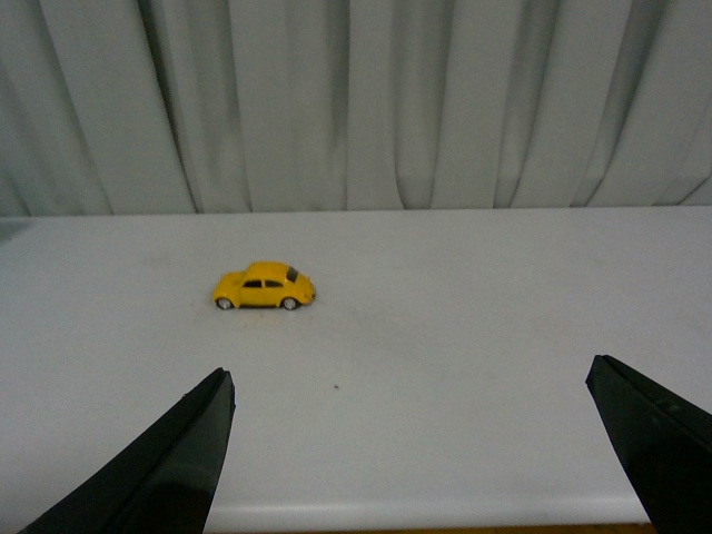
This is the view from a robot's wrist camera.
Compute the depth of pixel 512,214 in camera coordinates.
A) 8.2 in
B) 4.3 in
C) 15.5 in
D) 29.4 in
D
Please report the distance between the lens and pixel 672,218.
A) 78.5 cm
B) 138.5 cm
A
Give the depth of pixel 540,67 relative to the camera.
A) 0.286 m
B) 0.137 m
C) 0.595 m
C
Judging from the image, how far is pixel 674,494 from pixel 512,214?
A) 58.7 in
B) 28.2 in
B
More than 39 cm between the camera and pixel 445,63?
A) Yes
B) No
A
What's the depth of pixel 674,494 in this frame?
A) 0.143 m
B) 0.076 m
B
